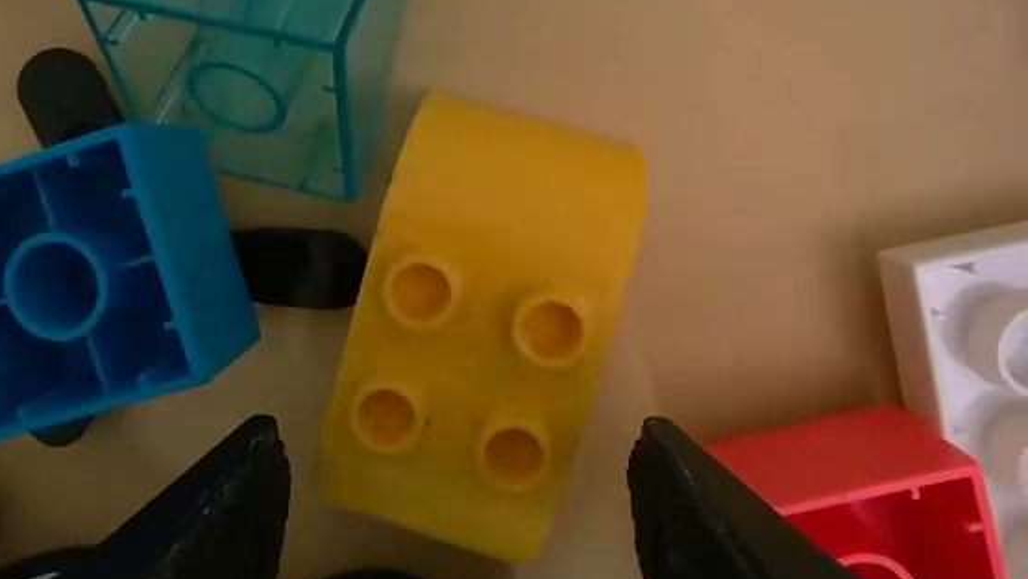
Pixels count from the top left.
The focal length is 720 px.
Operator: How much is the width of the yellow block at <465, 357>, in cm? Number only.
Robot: 3.2
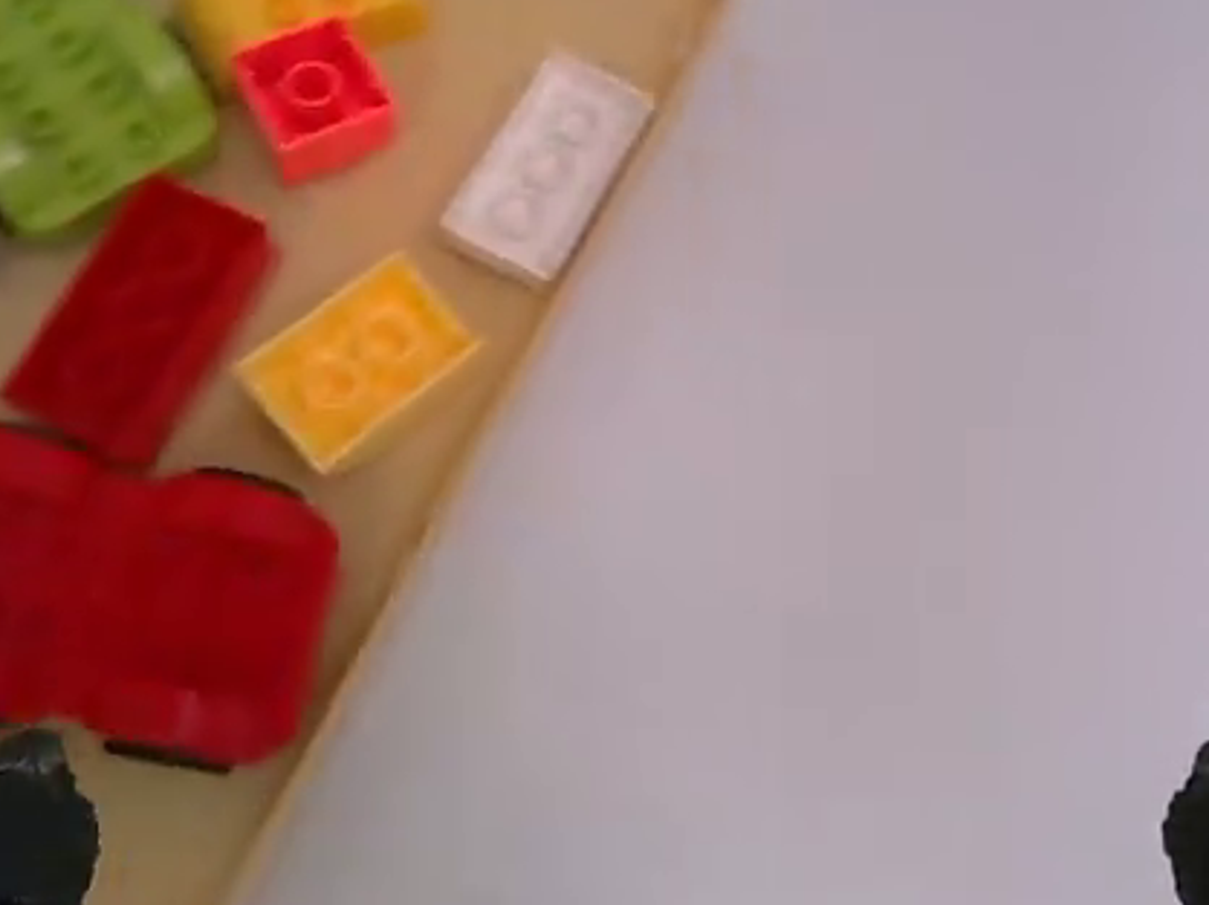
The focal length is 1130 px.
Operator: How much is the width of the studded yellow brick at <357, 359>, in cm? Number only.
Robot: 3.3
